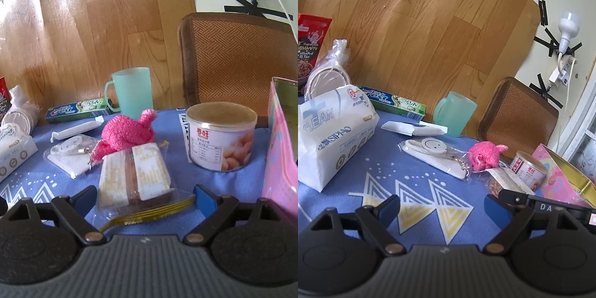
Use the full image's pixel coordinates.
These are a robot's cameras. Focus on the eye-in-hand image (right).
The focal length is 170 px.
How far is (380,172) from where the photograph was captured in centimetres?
18.6

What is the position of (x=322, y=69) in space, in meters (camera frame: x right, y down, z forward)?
(-0.210, -0.139, 0.209)

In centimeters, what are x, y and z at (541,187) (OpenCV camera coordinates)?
(22.1, 8.7, 34.5)

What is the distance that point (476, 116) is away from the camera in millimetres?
514

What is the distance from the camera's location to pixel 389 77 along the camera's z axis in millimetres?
406

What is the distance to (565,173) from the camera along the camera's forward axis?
0.498m

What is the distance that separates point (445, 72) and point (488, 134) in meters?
0.228

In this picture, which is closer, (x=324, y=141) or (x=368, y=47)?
(x=324, y=141)

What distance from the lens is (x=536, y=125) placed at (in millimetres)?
560

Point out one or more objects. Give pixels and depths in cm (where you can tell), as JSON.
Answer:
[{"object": "white tissue pack", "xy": [321, 135], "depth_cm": 12.3}, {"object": "blue tablecloth", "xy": [394, 174], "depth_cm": 19.6}, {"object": "green mug", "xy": [455, 112], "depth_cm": 39.4}, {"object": "red snack bag", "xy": [300, 57]}, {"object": "pink knitted toy", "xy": [483, 156], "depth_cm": 27.6}, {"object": "toothpaste box", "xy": [397, 103], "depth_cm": 38.5}]

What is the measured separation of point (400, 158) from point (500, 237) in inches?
7.39

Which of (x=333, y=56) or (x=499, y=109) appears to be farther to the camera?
(x=499, y=109)

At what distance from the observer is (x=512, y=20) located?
1.225ft

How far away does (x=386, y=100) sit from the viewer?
1.229ft

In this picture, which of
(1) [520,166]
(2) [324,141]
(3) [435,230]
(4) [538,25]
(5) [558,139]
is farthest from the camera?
(5) [558,139]

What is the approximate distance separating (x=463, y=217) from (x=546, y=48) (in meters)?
0.606

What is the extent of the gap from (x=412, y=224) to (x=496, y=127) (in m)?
0.444

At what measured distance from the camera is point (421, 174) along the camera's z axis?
21.9 cm
